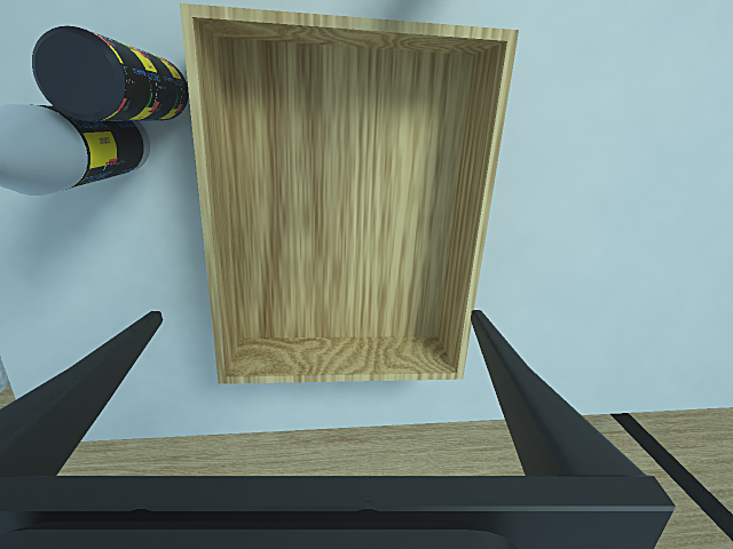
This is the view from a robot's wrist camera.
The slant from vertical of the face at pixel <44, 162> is 23 deg.
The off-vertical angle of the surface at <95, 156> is 0 deg.
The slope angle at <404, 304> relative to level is 0 deg.
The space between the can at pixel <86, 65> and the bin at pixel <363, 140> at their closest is 2.4 centimetres.
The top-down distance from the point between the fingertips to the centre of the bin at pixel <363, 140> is 3.8 centimetres.
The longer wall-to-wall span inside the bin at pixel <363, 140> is 30.1 centimetres.
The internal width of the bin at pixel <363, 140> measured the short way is 23.1 centimetres.
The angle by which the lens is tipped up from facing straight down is 22 deg.
